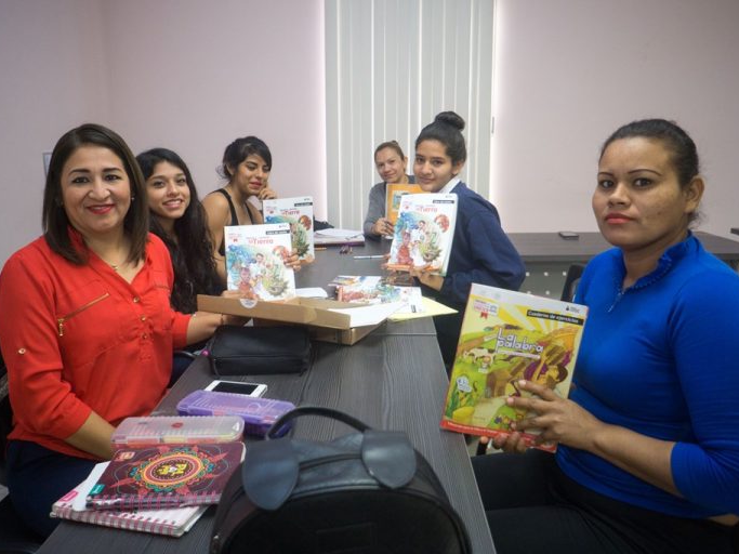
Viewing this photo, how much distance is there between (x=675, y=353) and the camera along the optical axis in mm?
1001

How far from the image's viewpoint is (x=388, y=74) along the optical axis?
4.63 meters

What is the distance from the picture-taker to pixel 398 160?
4.19 m

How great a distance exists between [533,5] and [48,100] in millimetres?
3812

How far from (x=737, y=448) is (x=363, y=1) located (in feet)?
14.8

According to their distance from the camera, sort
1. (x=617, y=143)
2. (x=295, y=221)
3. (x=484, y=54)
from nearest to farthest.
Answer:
(x=617, y=143) < (x=295, y=221) < (x=484, y=54)

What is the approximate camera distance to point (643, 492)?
3.55ft

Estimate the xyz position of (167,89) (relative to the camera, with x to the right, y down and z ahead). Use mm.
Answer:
(-1734, -1611, 4694)

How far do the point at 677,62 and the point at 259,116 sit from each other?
3683 millimetres

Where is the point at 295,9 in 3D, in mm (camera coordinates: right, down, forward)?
(-619, -2262, 4582)

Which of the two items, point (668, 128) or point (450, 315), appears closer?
point (668, 128)

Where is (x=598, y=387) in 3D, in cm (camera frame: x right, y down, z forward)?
(50, 24, 115)

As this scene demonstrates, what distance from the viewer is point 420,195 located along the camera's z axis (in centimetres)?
221

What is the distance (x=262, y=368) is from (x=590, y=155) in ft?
14.0

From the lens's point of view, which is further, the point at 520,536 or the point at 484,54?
the point at 484,54

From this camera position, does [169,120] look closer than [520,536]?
No

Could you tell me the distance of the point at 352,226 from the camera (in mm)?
4899

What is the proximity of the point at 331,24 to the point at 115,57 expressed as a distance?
185cm

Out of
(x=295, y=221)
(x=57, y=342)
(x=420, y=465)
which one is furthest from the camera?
(x=295, y=221)

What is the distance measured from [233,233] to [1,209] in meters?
2.15

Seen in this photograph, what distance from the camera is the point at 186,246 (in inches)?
99.4

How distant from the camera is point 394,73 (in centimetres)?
463

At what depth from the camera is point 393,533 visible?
2.12 feet
